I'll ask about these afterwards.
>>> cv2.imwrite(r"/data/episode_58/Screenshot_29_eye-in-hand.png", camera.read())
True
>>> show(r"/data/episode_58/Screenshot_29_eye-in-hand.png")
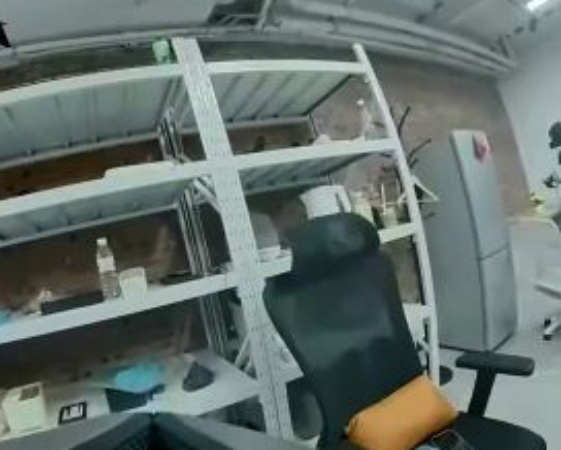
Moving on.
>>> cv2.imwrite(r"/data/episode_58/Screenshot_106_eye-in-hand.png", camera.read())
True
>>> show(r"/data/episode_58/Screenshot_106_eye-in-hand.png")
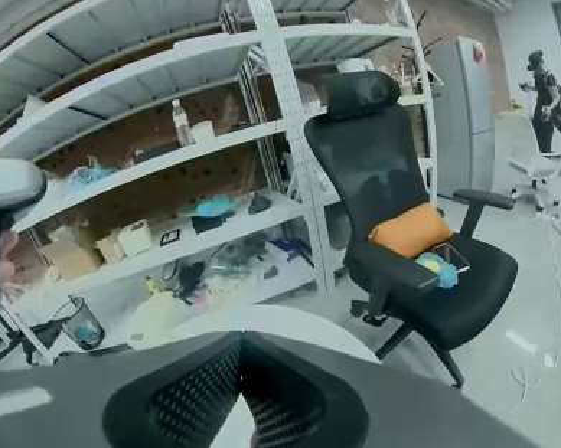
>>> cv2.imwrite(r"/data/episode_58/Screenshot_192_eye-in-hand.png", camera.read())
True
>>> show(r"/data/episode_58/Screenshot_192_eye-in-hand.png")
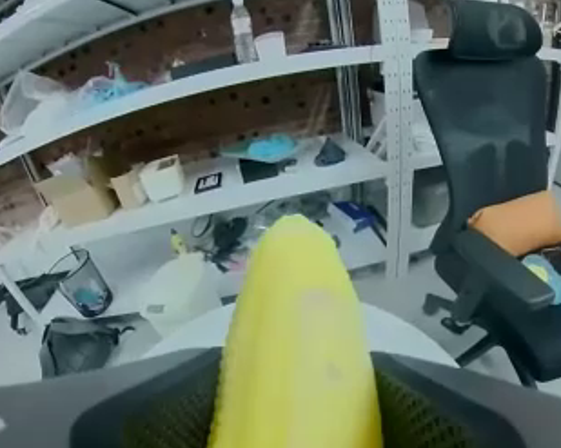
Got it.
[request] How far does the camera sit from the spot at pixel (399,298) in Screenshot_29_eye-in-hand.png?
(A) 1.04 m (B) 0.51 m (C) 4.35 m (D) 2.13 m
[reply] A
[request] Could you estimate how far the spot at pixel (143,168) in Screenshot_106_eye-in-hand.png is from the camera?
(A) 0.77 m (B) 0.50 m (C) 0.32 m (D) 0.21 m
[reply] A
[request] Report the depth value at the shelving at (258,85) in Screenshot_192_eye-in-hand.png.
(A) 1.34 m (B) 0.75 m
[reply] A
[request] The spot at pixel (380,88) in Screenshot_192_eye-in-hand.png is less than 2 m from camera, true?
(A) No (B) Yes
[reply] B
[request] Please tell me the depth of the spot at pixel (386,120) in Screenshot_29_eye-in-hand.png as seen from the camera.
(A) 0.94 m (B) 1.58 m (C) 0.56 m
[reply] B
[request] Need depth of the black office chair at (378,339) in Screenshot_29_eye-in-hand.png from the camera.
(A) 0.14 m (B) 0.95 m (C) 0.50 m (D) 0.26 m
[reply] B
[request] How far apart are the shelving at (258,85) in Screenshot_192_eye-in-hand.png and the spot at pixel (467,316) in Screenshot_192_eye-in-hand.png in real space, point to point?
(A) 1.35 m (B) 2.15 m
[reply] A
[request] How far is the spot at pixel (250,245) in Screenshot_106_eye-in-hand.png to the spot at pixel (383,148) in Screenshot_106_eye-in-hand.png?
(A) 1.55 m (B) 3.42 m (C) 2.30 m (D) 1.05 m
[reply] D
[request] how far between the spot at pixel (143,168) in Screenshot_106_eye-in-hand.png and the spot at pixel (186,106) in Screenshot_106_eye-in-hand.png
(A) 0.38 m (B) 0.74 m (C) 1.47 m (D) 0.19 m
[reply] B
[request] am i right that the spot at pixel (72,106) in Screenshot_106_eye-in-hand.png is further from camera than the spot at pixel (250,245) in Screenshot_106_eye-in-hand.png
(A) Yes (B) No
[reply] B
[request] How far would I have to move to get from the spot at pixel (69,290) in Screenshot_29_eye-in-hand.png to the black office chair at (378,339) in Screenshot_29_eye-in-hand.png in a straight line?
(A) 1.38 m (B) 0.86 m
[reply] A
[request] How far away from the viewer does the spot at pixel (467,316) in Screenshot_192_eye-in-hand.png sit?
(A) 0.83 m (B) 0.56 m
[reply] B
